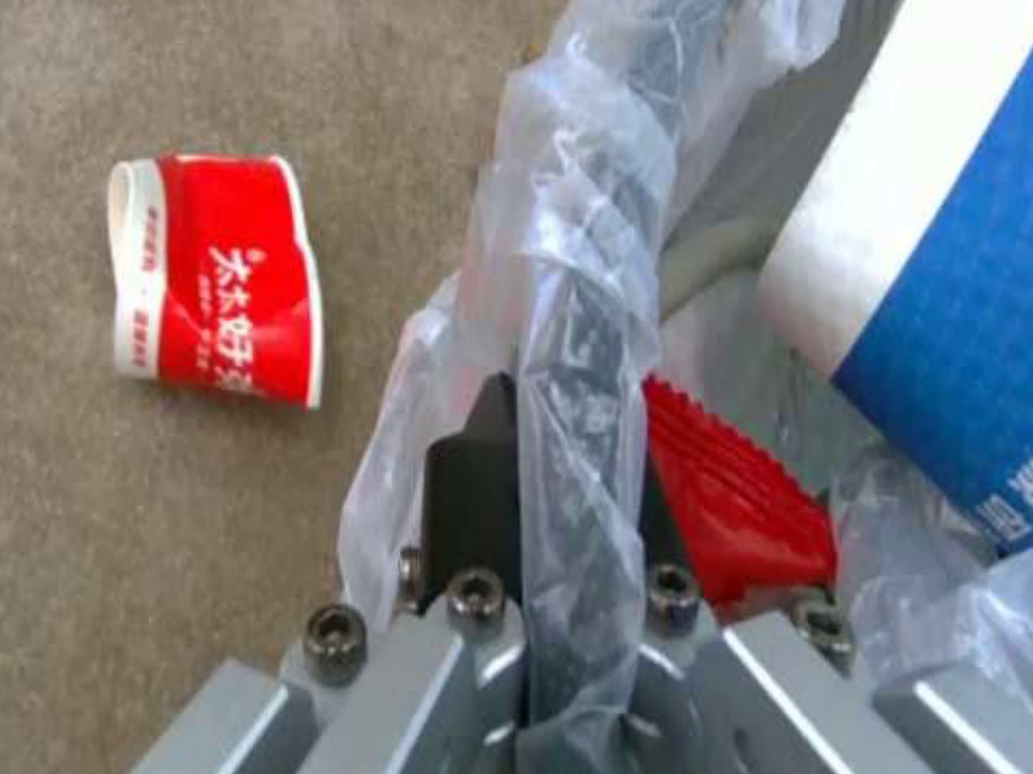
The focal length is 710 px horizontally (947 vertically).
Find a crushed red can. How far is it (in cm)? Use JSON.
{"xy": [217, 311], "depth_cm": 36.5}
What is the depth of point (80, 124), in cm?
47.1
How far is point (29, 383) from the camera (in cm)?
39.7
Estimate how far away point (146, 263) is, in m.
0.347
